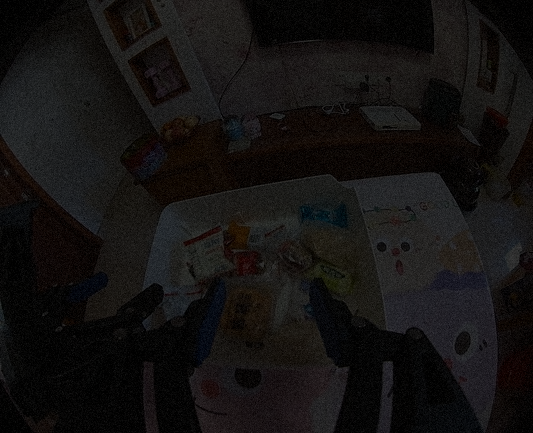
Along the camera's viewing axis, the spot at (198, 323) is 0.076 meters out.
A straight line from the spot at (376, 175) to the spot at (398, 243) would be 0.981 meters long.
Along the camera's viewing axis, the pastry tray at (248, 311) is 0.243 meters out.
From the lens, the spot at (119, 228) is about 1.516 meters away.
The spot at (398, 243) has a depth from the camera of 0.281 meters.
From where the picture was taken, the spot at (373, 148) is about 0.905 meters away.
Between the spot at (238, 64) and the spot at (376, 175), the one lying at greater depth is the spot at (376, 175).
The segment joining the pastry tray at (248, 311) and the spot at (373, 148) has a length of 1.032 meters.
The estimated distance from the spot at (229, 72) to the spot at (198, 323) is 1.264 meters.
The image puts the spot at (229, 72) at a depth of 0.899 meters.
